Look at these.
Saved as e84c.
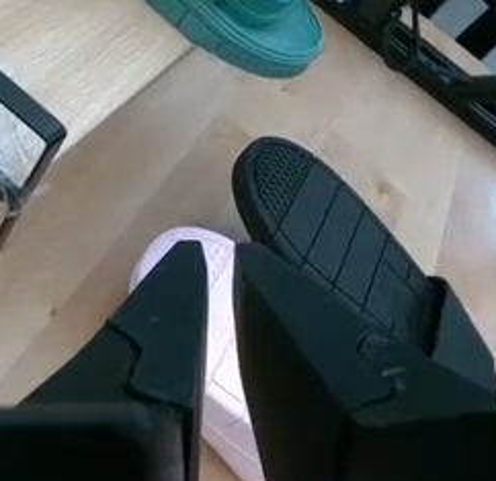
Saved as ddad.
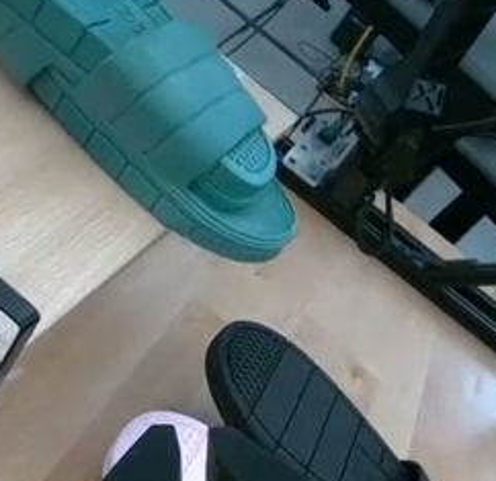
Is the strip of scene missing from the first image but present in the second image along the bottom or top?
top
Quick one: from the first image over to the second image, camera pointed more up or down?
up
